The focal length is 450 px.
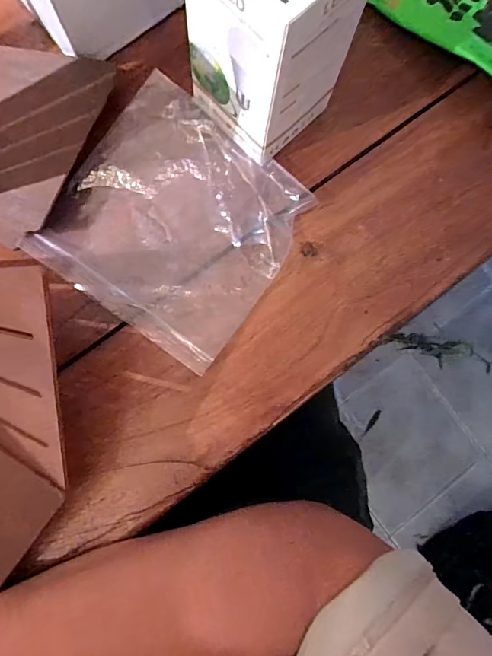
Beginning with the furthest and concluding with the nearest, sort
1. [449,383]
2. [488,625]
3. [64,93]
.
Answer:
[449,383], [488,625], [64,93]

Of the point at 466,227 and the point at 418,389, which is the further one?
the point at 418,389

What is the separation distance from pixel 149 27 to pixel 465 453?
0.996 meters

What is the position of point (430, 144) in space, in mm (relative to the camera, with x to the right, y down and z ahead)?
(131, -131, 317)

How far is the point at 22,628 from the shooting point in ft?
0.709

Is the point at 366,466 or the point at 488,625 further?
the point at 366,466

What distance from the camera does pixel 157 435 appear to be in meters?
0.276

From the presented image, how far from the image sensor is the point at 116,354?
0.281m

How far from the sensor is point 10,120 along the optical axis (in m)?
0.272

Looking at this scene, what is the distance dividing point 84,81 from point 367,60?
0.199 m

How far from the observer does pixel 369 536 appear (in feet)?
0.919

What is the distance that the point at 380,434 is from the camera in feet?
3.310

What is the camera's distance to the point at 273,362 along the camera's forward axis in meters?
0.290

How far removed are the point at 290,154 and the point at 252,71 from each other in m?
0.082

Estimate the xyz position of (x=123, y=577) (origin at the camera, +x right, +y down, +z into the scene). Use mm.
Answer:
(-64, 131, 233)

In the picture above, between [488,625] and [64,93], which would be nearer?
[64,93]

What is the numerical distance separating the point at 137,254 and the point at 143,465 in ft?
0.436

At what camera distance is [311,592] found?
245mm

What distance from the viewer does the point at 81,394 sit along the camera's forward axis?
27.7 centimetres

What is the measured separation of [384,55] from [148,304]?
24.9 centimetres

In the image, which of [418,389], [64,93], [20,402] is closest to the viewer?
[20,402]

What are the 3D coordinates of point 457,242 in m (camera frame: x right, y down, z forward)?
(0.145, -0.059, 0.305)

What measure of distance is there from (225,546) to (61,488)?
94mm
